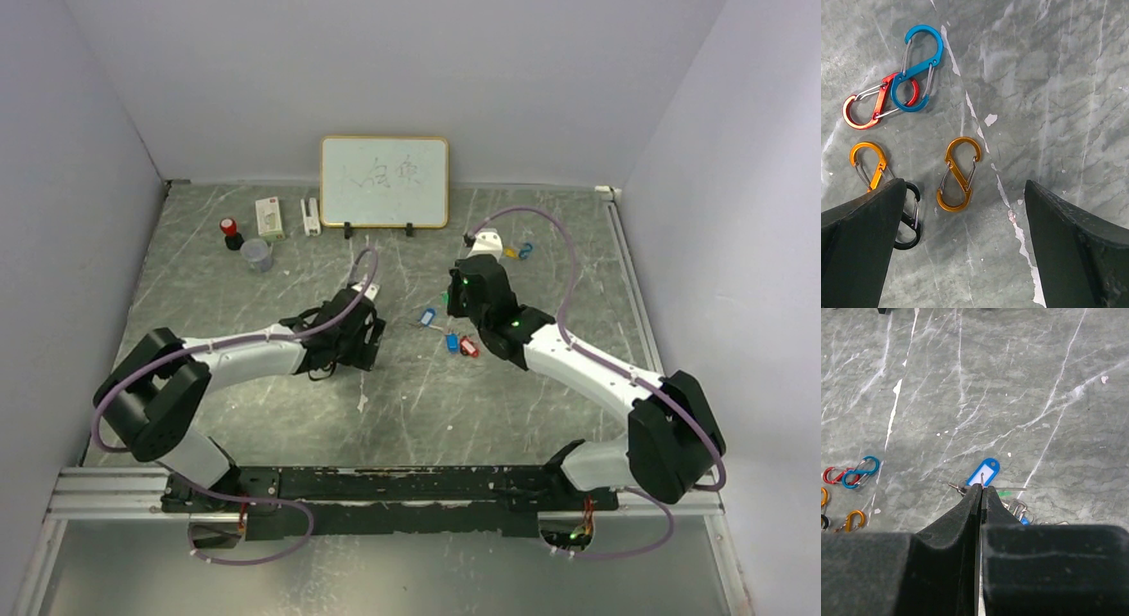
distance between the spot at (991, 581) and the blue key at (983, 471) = 25.8 centimetres
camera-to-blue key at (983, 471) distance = 29.5 centimetres
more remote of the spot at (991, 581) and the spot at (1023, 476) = the spot at (1023, 476)
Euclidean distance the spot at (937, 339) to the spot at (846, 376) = 14.2 centimetres
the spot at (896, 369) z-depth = 35.3 centimetres
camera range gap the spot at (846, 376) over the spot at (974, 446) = 6.5 centimetres
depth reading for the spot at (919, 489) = 31.3 centimetres
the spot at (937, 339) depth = 34.5 centimetres
